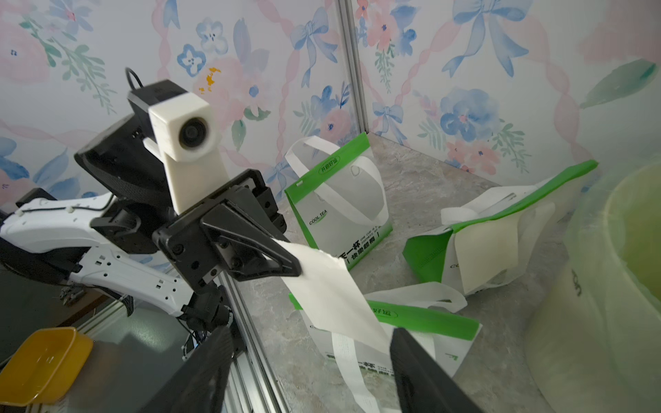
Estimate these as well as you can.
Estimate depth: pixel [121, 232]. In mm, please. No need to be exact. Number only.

255

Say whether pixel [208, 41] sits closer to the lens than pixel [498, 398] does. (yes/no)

no

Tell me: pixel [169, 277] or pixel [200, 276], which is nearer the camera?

pixel [200, 276]

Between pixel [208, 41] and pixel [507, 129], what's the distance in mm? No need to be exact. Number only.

740

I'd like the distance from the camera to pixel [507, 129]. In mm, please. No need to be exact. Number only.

541

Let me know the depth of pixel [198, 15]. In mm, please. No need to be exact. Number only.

527

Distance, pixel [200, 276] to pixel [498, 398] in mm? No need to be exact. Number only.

492

